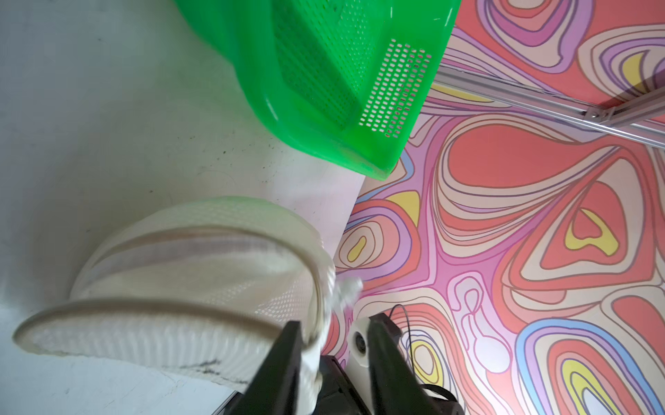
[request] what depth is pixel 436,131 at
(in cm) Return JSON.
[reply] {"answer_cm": 64.3}
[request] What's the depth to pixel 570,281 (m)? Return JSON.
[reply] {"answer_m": 0.545}
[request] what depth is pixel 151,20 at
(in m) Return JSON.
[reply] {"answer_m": 0.121}
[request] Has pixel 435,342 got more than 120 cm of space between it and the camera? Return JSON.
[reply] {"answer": false}
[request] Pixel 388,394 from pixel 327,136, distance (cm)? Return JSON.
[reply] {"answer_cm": 11.6}
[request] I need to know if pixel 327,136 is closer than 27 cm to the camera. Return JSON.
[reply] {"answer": true}
